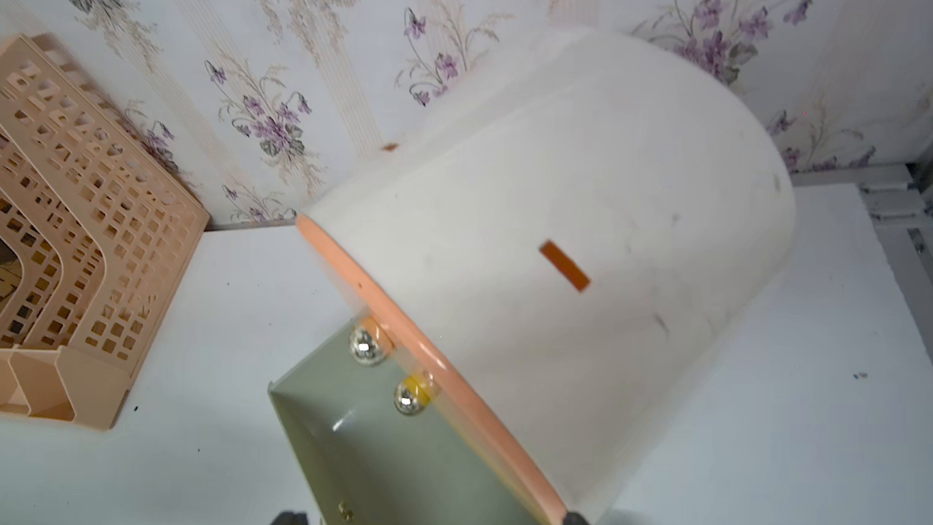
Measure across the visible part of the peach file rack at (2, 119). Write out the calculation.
True size: about 40.6 cm
Edges: (13, 415), (62, 59)
Apparent size = sqrt((62 - 13)^2 + (415 - 59)^2) = 359 px
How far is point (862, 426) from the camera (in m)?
0.297
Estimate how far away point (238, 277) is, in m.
0.565
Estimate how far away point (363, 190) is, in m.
0.196
